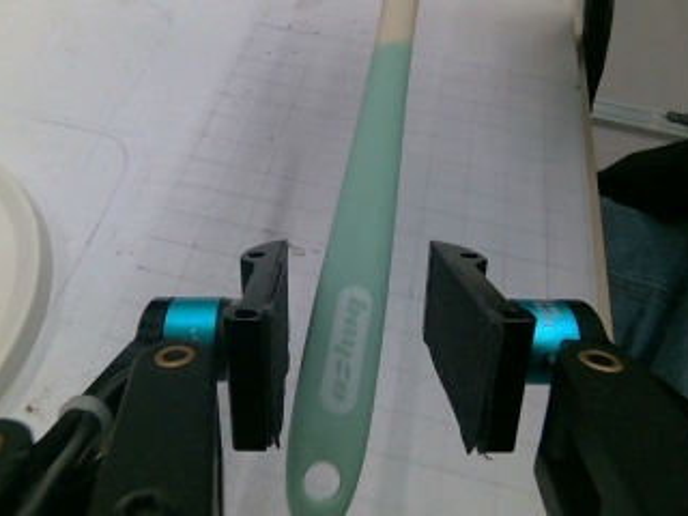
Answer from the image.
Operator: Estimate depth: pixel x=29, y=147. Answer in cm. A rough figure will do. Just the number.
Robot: 27
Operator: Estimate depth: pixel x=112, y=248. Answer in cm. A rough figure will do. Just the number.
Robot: 24
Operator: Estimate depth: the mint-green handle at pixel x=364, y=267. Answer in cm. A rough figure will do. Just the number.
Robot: 12
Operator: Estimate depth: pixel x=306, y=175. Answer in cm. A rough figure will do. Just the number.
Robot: 28
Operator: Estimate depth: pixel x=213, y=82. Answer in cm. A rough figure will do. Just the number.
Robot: 31
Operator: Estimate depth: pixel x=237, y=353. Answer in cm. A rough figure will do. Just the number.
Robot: 7
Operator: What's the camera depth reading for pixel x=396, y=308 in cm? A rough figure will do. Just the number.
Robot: 24
